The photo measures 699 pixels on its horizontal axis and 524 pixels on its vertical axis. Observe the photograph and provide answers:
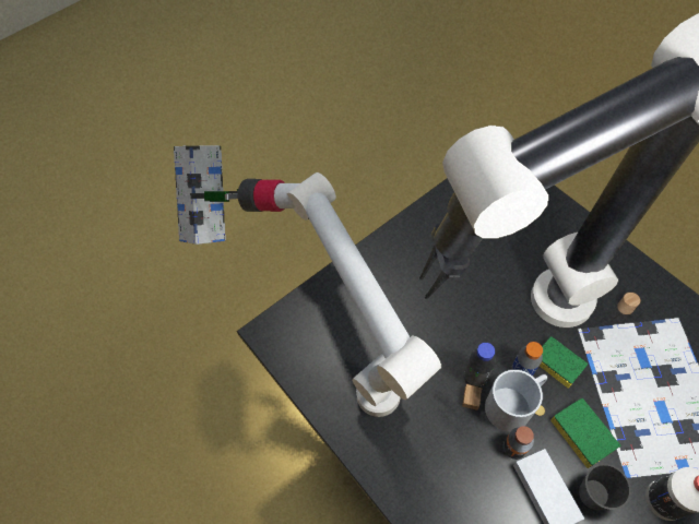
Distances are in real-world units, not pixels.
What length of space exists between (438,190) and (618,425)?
2.107 feet

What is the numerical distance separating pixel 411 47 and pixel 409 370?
217.5 cm

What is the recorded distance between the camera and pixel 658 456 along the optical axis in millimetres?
1094

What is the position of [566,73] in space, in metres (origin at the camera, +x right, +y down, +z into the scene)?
(0.941, -0.818, 2.575)

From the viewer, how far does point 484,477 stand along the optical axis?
3.578 feet

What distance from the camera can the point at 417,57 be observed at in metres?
2.67

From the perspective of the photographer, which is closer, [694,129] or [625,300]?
[694,129]

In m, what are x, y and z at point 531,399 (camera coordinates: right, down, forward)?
(0.345, 0.260, 1.126)

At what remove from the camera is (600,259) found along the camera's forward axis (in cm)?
105.0

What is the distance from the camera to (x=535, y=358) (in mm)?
1094

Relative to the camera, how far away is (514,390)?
3.828 ft

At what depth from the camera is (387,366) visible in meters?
0.87

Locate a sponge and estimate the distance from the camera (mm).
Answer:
[584,432], 1092 mm

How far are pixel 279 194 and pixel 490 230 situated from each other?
528mm

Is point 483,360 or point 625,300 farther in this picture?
point 625,300

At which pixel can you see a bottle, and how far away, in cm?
(529, 358), 110.3 cm

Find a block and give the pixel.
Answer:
(472, 396)

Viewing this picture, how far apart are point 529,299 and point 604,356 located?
7.29 inches

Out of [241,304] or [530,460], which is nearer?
[530,460]

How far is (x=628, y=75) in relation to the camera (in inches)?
100.42
